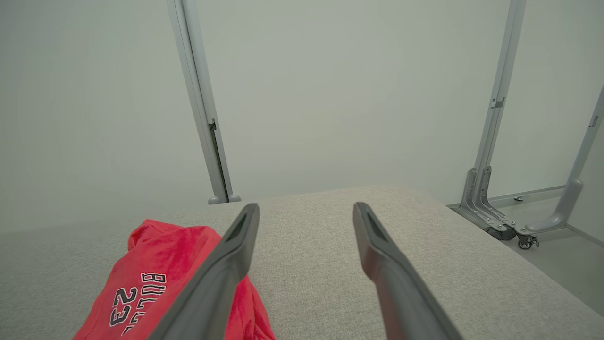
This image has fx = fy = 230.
spatial distance the garment seen at (155, 278) to the spot at pixel (306, 320) (cm): 15.8
depth of the spot at pixel (279, 38) (cm): 66.2
camera range to the garment seen at (155, 278) (cm): 23.3
